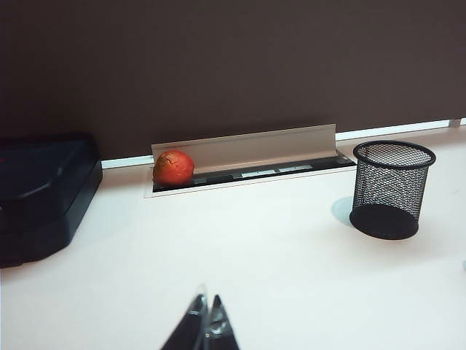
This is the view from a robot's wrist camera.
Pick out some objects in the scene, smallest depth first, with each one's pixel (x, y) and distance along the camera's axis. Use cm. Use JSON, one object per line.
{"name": "black mesh pen holder", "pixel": [391, 176], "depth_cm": 38.0}
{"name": "black plastic case", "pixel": [47, 185], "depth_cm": 39.1}

